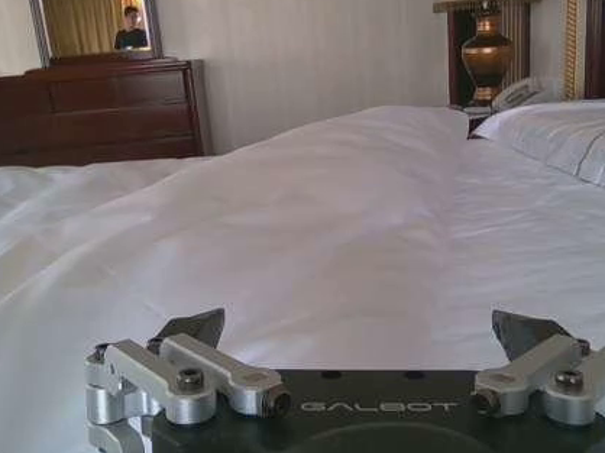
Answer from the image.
[request] Of the two, point column 35, row 142 and point column 230, row 242, which is closest to the camera?
Options: point column 35, row 142 | point column 230, row 242
[reply] point column 230, row 242
[request] what is the distance from camera to point column 458, row 298 minus the distance to point column 275, row 278
Options: 6.9 inches | 10.6 inches
[reply] 10.6 inches
[request] What's the distance between point column 275, row 278 and point column 294, row 165?
Options: 8.0 inches | 5.1 inches
[reply] 8.0 inches
[request] Say the depth of point column 599, row 84.
Options: 20.1 inches | 71.1 inches | 37.8 inches
[reply] 71.1 inches
[request] What depth does the camera see point column 294, row 165 at?
Options: 25.7 inches | 104.7 inches | 51.9 inches
[reply] 25.7 inches
[request] Point column 25, row 83: less than 60 inches from camera?
Options: Yes | No
[reply] No
